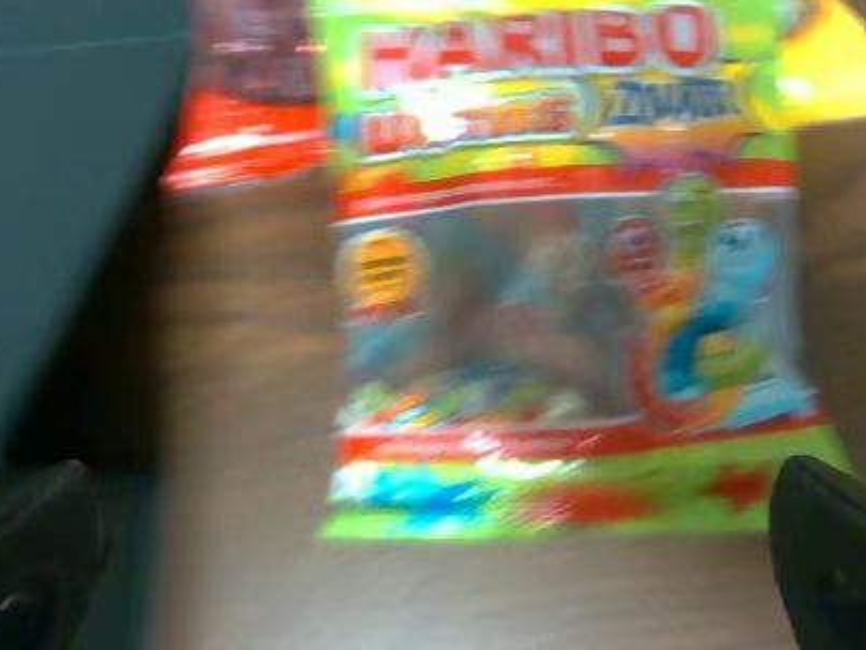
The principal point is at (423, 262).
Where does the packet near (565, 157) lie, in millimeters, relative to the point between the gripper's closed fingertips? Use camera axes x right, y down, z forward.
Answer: 43, -66, 112
